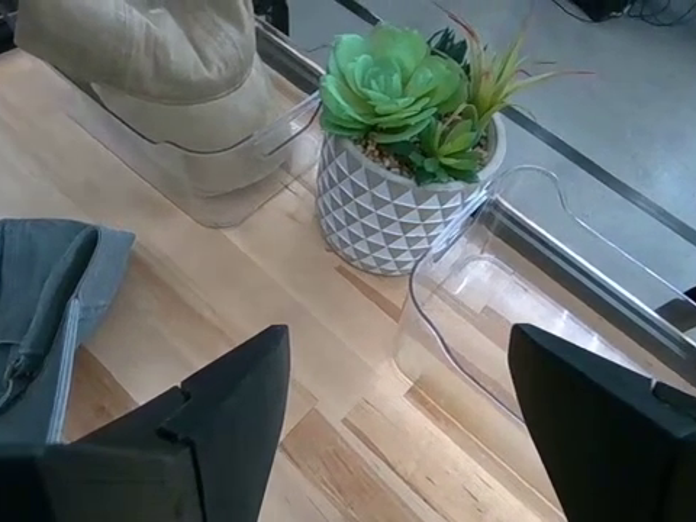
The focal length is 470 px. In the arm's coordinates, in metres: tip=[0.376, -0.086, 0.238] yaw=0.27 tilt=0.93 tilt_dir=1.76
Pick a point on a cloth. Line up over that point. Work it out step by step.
Cloth: pixel (5, 289)
Spot straight below the gripper: (341, 485)
Error right in the image: about -0.249 m
Error up in the image: about 0.122 m
Image right, in the arm's axes = (cos(yaw), sin(yaw)) = (cos(0.27), sin(0.27)) = (0.964, 0.267)
Image up, in the arm's axes = (-sin(yaw), cos(yaw)) = (-0.267, 0.964)
Move = error right * image right + error up * image up = -0.249 * (0.964, 0.267) + 0.122 * (-0.267, 0.964) = (-0.273, 0.051) m
Goal = tip + move = (0.376, -0.086) + (-0.273, 0.051) = (0.103, -0.035) m
Length of the move = sqrt((-0.273)^2 + 0.051^2) = 0.278 m
Lined up before the move (within 0.02 m)? 0.278 >= 0.02, so no
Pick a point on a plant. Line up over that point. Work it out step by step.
Plant: pixel (392, 84)
Spot straight below the gripper: (341, 485)
Error right in the image: about 0.019 m
Error up in the image: about 0.217 m
Image right, in the arm's axes = (cos(yaw), sin(yaw)) = (cos(0.27), sin(0.27)) = (0.964, 0.267)
Image up, in the arm's axes = (-sin(yaw), cos(yaw)) = (-0.267, 0.964)
Move = error right * image right + error up * image up = 0.019 * (0.964, 0.267) + 0.217 * (-0.267, 0.964) = (-0.040, 0.214) m
Goal = tip + move = (0.376, -0.086) + (-0.040, 0.214) = (0.336, 0.128) m
Length of the move = sqrt((-0.040)^2 + 0.214^2) = 0.218 m
Lined up before the move (within 0.02 m)? 0.218 >= 0.02, so no
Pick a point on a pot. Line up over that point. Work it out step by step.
Pot: pixel (386, 216)
Spot straight below the gripper: (341, 485)
Error right in the image: about 0.023 m
Error up in the image: about 0.164 m
Image right, in the arm's axes = (cos(yaw), sin(yaw)) = (cos(0.27), sin(0.27)) = (0.964, 0.267)
Image up, in the arm's axes = (-sin(yaw), cos(yaw)) = (-0.267, 0.964)
Move = error right * image right + error up * image up = 0.023 * (0.964, 0.267) + 0.164 * (-0.267, 0.964) = (-0.022, 0.164) m
Goal = tip + move = (0.376, -0.086) + (-0.022, 0.164) = (0.354, 0.078) m
Length of the move = sqrt((-0.022)^2 + 0.164^2) = 0.165 m
Lined up before the move (within 0.02 m)? 0.165 >= 0.02, so no
